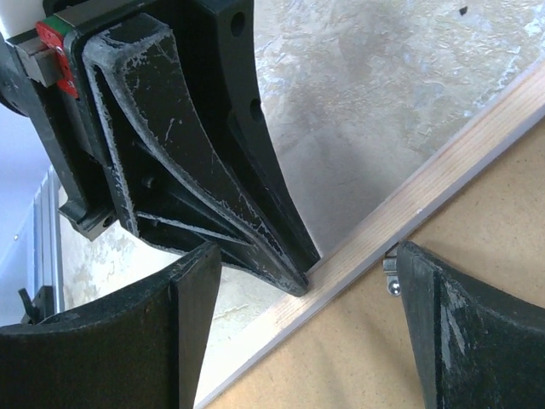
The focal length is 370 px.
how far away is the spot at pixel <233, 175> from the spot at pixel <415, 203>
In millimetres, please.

~71 millimetres

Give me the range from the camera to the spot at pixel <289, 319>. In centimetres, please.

~18.0 centimetres

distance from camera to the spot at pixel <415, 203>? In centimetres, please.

~14.1 centimetres

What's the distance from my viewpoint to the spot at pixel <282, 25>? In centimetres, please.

~25.9 centimetres

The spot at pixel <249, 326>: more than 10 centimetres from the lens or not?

yes

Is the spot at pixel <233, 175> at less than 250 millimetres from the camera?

yes

